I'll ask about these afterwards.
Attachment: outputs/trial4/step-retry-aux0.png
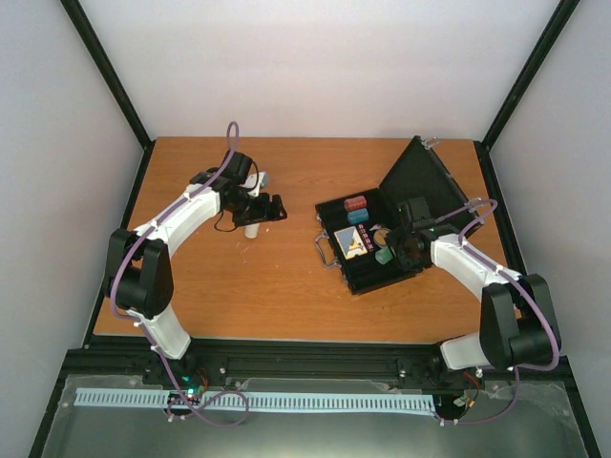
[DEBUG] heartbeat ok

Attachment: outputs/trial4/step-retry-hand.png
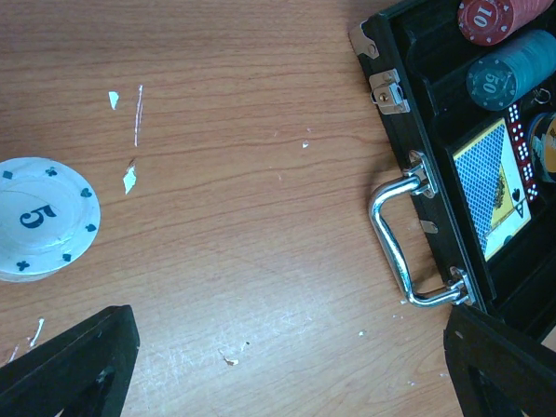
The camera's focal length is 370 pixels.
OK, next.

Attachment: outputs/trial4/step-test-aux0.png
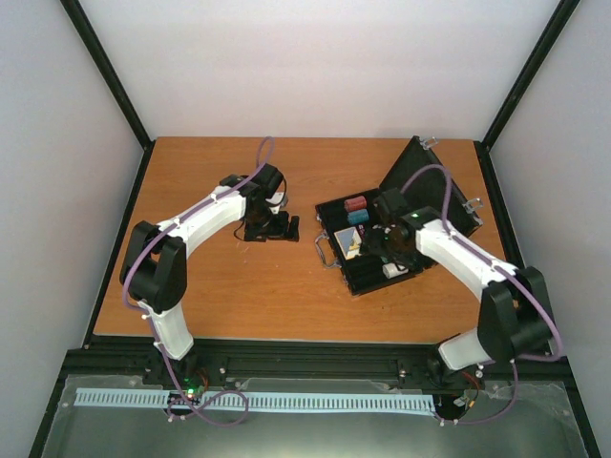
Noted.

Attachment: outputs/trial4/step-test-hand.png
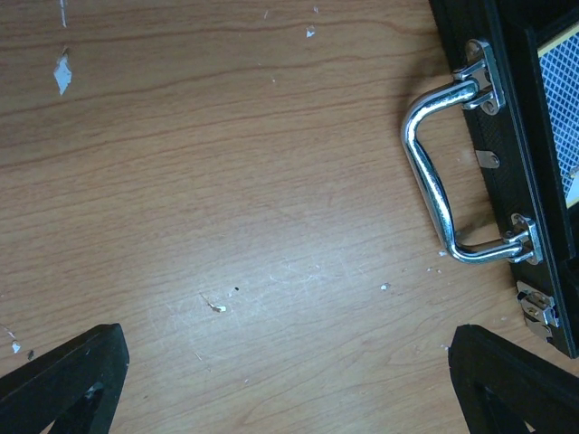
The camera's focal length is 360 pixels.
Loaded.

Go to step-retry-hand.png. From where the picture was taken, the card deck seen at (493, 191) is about 268 millimeters away.
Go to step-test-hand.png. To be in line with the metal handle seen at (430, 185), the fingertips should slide 74 millimeters to the right.
